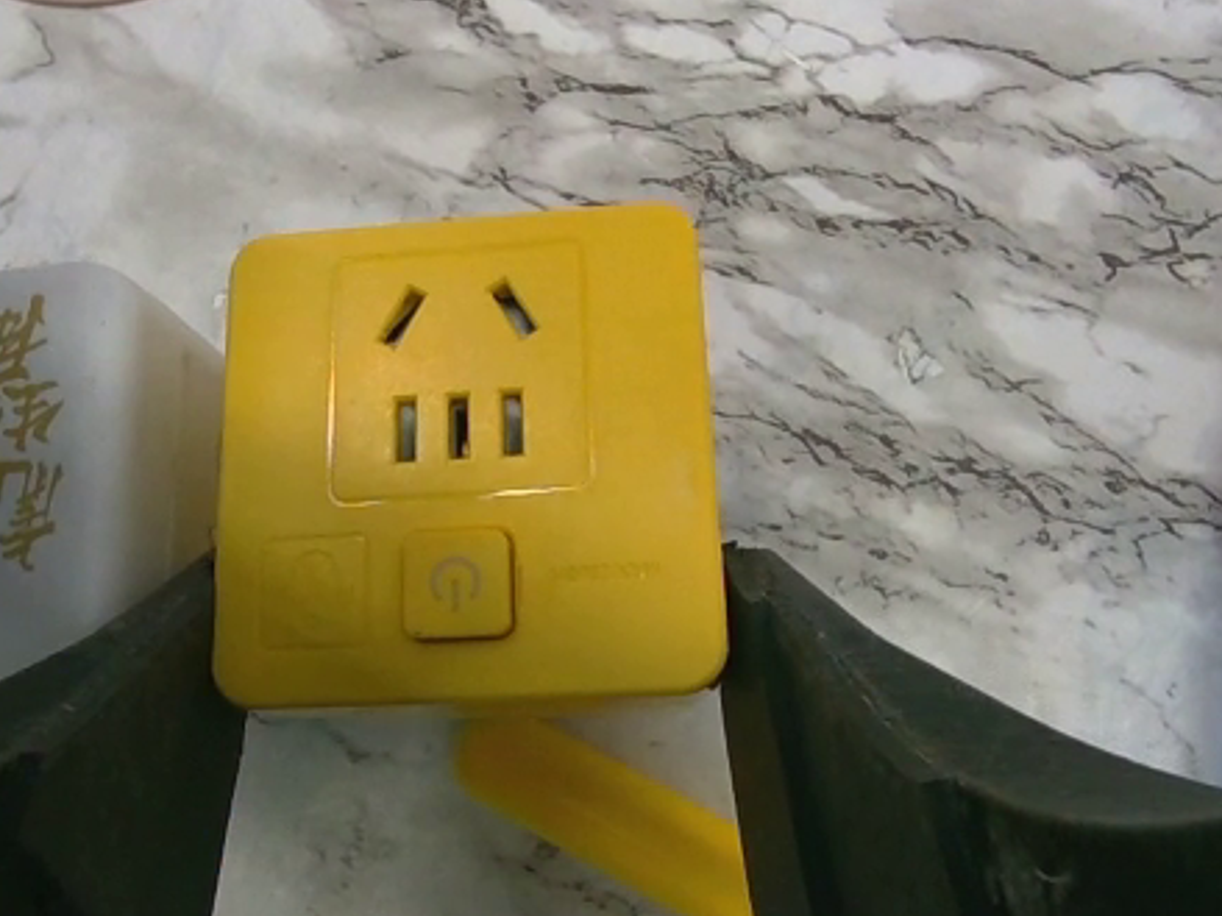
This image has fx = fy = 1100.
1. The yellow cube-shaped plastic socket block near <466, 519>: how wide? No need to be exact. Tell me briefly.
6 cm, roughly.
